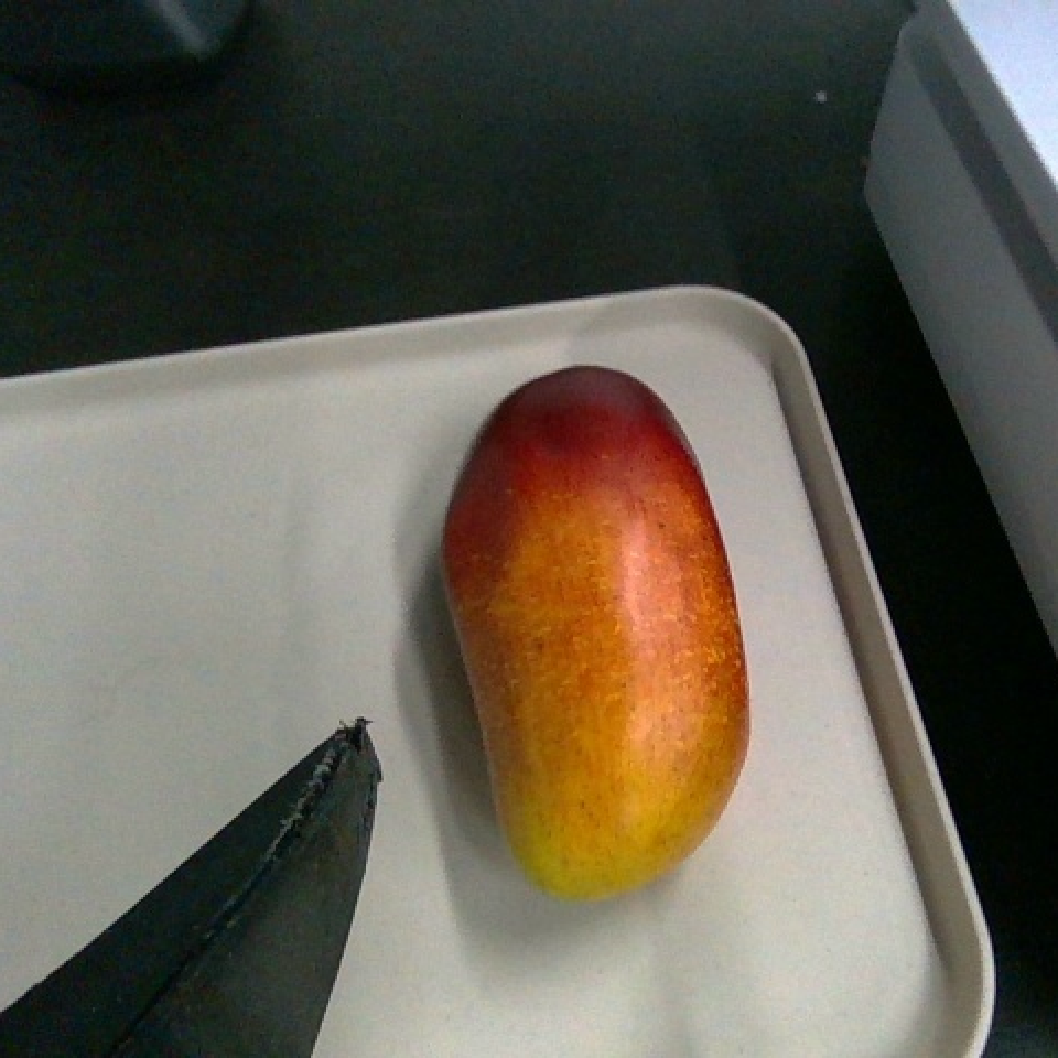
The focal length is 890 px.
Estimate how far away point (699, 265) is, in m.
0.283
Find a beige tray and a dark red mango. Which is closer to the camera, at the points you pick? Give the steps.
Beige tray: at (192, 574), depth ≈ 23.3 cm
Dark red mango: at (598, 629), depth ≈ 16.5 cm
Compare the depths: 16.5 < 23.3
Answer: dark red mango
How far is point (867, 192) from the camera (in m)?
0.261
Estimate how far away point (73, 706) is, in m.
0.217
